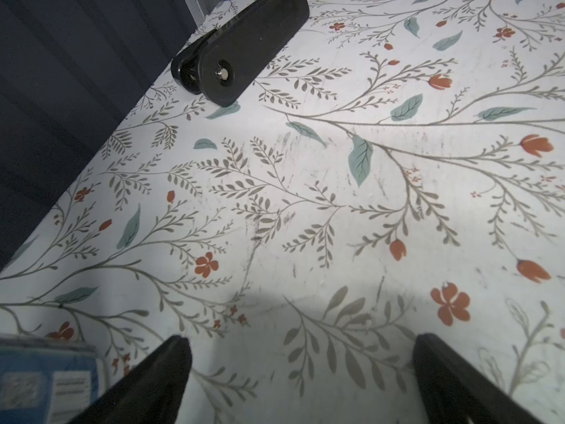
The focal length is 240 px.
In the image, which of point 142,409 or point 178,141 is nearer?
point 142,409

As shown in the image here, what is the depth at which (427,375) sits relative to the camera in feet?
0.273

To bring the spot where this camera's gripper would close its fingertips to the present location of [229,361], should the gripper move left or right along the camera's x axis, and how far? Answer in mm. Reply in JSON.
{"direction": "left", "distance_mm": 32}

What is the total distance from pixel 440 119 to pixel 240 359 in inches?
7.13

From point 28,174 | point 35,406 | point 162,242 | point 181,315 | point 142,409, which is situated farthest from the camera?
point 28,174

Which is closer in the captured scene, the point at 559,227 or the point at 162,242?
the point at 559,227

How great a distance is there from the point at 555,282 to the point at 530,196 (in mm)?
43

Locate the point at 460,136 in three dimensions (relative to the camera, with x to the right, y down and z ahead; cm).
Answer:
(11.3, -4.5, 14.3)

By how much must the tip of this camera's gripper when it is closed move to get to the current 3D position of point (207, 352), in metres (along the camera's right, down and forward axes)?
(-0.043, 0.015, 0.026)

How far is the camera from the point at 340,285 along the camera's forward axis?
11.9 cm

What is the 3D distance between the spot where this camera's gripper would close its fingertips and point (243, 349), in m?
0.036

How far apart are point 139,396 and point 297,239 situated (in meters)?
0.090

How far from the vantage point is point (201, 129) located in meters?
0.210

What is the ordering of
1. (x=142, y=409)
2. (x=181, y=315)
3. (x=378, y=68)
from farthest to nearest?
(x=378, y=68) → (x=181, y=315) → (x=142, y=409)

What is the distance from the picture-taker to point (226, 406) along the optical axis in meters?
0.108

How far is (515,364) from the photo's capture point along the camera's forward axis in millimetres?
87

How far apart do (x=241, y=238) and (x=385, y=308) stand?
0.286 feet

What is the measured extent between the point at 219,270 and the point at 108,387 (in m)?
0.073

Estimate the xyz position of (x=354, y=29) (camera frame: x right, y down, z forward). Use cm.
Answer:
(7.2, -16.9, 23.1)

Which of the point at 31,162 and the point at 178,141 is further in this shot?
the point at 31,162

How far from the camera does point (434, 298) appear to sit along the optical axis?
0.345ft

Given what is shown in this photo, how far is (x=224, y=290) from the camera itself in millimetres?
134

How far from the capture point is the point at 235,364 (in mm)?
115

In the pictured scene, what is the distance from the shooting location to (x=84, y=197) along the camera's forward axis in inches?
8.03

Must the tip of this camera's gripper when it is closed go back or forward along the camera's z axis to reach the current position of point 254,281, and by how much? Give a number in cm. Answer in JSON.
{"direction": "forward", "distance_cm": 3.7}

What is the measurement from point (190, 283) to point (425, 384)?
122 mm

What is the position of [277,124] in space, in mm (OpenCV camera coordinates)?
(-4, -66, 190)
